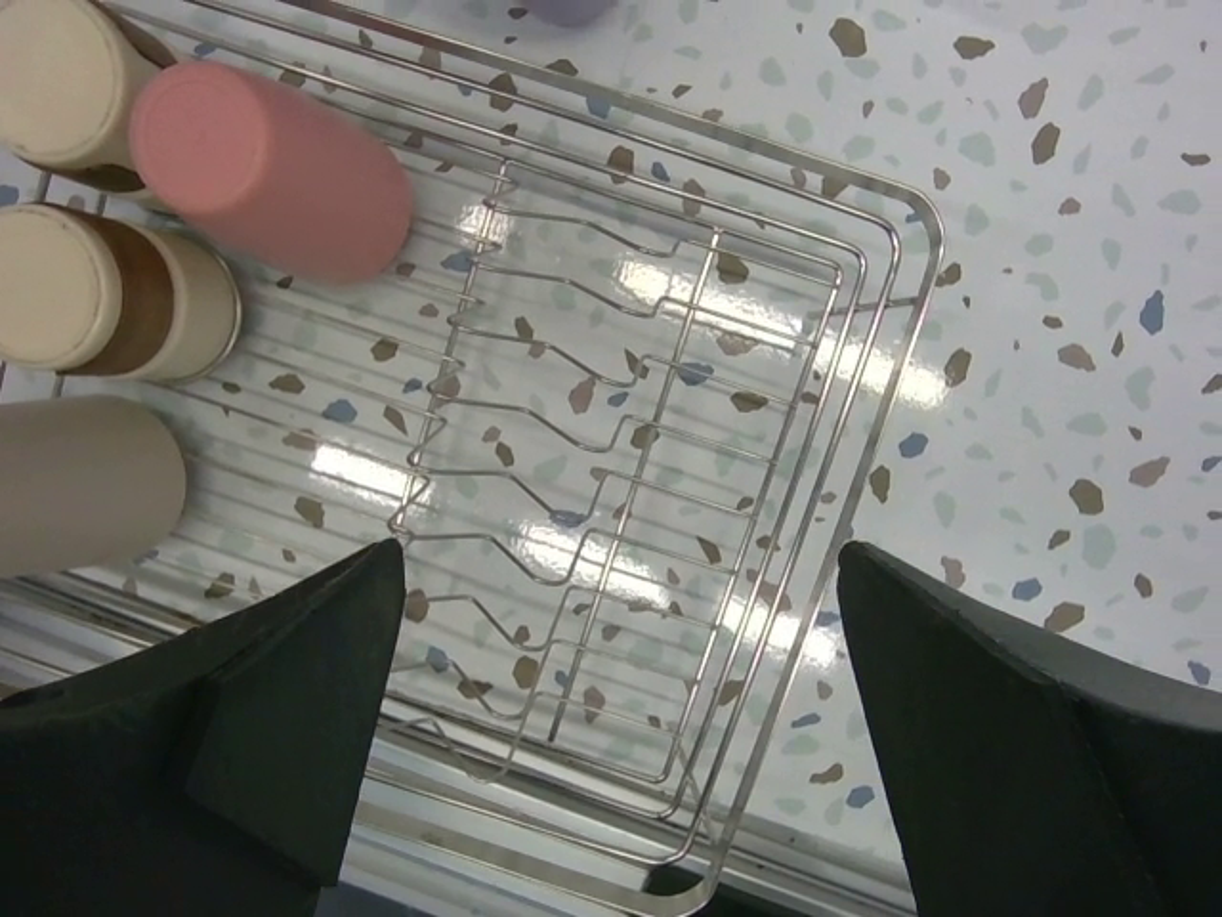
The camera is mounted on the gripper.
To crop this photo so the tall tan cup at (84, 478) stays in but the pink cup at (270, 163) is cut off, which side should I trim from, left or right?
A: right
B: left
A
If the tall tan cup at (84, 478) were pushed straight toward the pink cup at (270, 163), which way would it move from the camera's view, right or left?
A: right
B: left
A
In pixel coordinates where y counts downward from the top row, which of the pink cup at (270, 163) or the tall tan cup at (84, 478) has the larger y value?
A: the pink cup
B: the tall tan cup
B
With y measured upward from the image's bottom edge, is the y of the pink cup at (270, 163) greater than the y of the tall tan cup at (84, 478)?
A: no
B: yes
B
